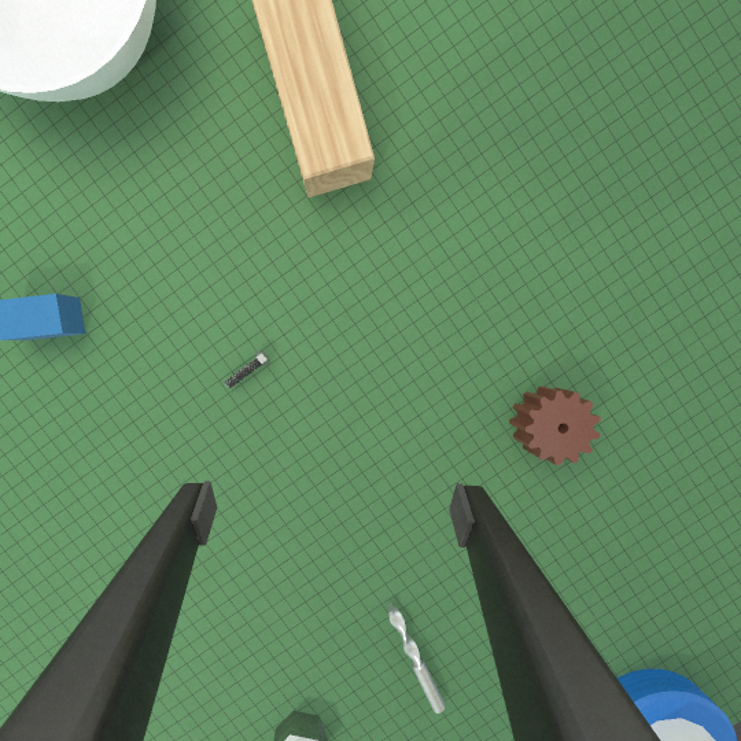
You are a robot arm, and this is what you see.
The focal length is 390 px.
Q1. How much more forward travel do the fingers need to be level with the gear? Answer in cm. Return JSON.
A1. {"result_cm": 8.6}

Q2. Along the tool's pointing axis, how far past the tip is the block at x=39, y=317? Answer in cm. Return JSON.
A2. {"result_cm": 12.2}

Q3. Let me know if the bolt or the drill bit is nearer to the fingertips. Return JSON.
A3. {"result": "bolt"}

